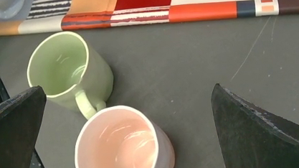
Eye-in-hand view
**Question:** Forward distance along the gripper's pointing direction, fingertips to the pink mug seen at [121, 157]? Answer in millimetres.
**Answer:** Approx. 45 millimetres.

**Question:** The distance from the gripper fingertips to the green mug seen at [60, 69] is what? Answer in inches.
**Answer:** 10.6 inches.

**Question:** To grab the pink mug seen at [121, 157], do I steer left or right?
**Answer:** Left!

